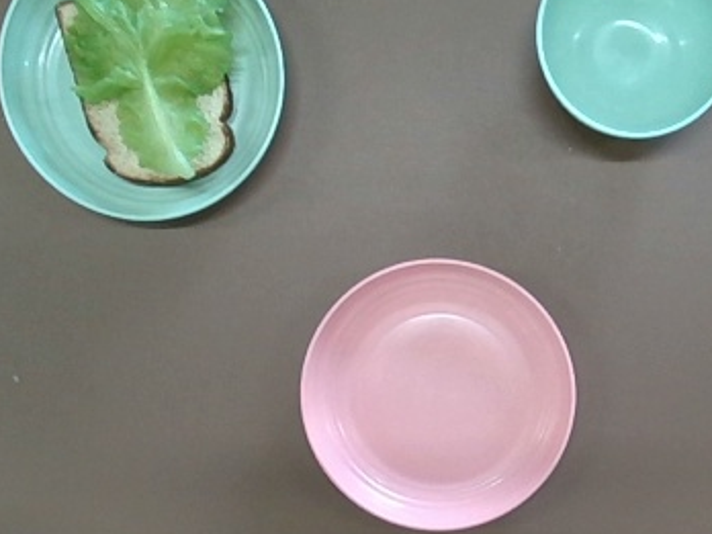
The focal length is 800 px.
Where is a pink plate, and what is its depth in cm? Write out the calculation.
Position in the image: (436, 371)
Endpoints: (301, 395), (573, 395)
Span in pixels = 573 - 301 = 272 px
Actual span: about 19.7 cm
Depth = focal length * actual span / span in pixels = 800 * 19.7 / 272 = 57.9 cm
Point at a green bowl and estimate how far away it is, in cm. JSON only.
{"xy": [637, 33], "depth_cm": 55.7}
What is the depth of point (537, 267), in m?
0.591
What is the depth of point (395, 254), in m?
0.589
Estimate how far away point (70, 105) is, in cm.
56.4
